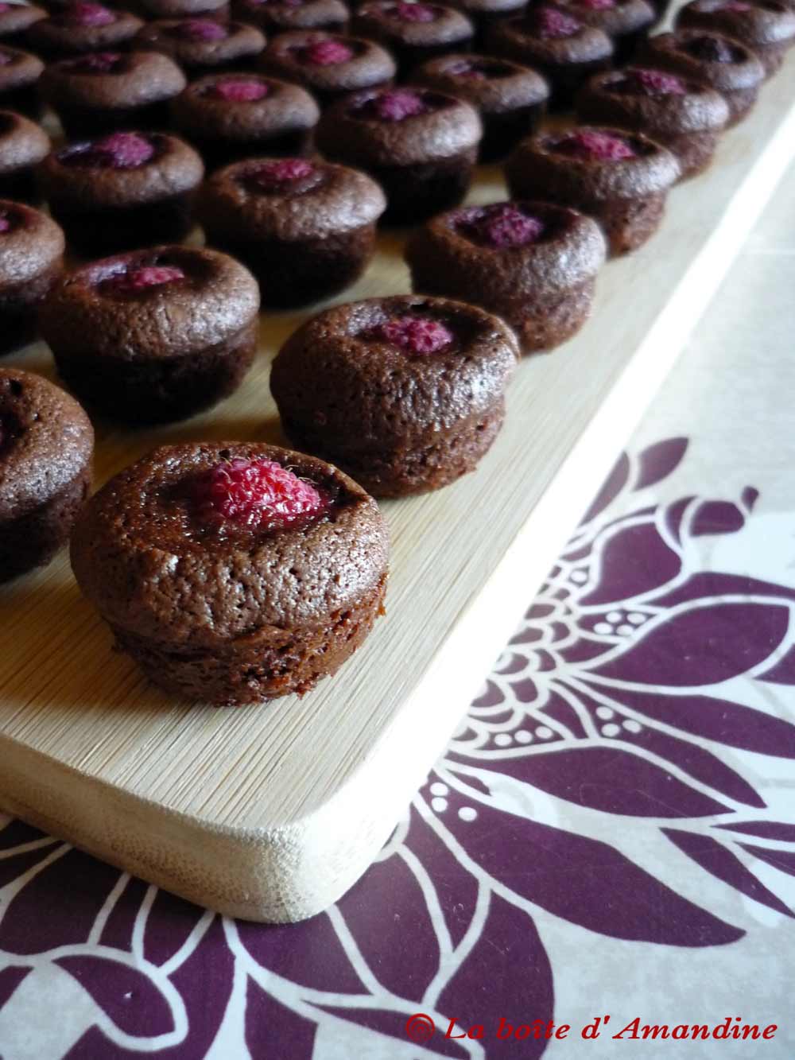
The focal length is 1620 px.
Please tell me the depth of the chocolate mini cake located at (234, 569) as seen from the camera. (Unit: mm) 221 mm.
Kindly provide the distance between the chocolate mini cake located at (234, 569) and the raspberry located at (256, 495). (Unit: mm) 14 mm.
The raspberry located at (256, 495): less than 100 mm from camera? No.
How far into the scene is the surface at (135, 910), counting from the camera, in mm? 226 mm.
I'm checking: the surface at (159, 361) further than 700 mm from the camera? No.
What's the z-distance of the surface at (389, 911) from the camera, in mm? 228 mm.
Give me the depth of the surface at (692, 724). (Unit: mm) 254 mm.
